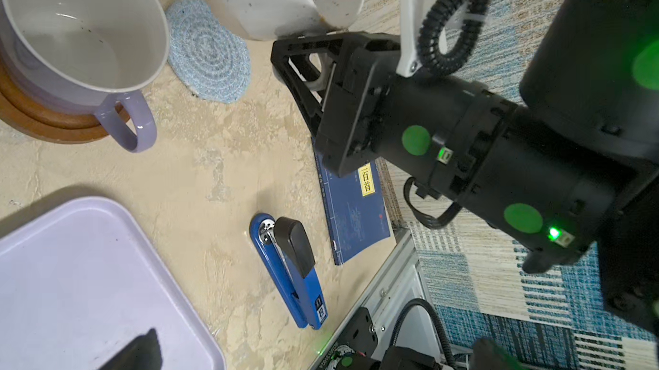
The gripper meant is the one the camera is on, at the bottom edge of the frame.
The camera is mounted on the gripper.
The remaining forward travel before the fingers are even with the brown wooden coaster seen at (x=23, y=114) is 16 centimeters.
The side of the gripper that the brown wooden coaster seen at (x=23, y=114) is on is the left.
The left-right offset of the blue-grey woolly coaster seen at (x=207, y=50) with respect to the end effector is 12 centimeters left.
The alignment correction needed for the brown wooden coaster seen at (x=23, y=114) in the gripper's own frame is 21 centimeters left and 2 centimeters up.
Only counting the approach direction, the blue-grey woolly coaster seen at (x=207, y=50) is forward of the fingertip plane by 30 centimeters.
